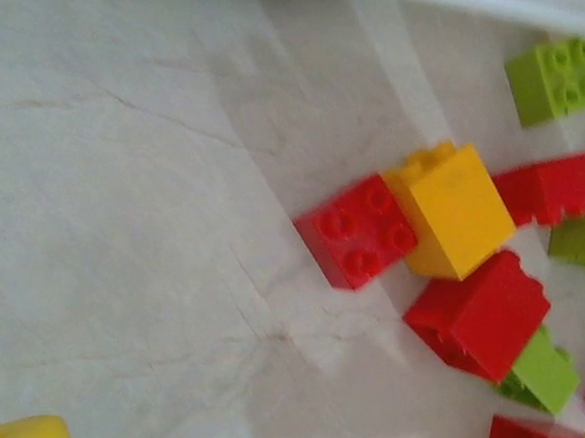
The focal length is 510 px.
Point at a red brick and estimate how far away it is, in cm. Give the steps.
Pixel: (358, 230)
Opposite edges: (318, 259), (399, 209)
Apparent size = √((399 - 318)² + (259 - 209)²) = 95 px
Physical size ≈ 3.5 cm
Distance from the camera = focal length · physical size / apparent size = 510 · 3.5 / 95 = 18.8 cm
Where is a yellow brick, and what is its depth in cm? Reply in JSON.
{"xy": [453, 209], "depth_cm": 17.9}
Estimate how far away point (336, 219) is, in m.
0.17
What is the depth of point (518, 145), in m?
0.23
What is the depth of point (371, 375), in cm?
20.1
